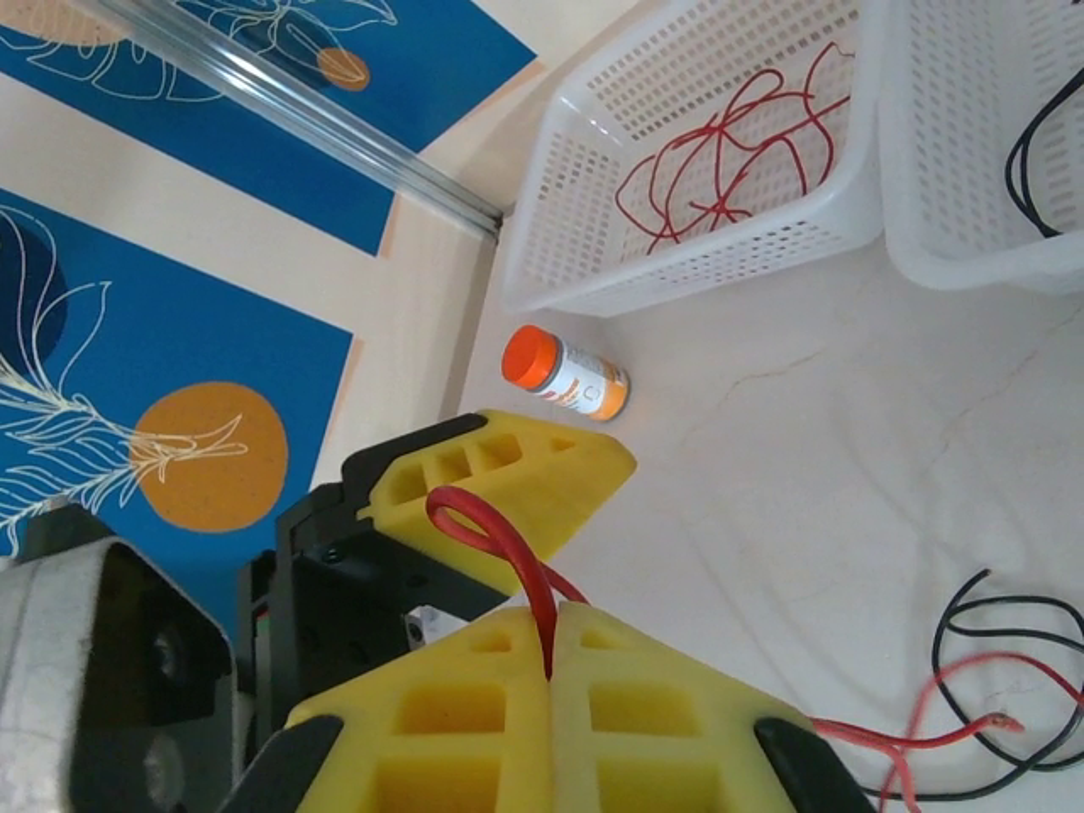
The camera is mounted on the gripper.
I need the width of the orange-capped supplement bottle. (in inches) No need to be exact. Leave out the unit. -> 2
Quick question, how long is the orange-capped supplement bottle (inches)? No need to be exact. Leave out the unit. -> 5
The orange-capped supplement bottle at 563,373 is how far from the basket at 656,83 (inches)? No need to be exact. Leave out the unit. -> 12
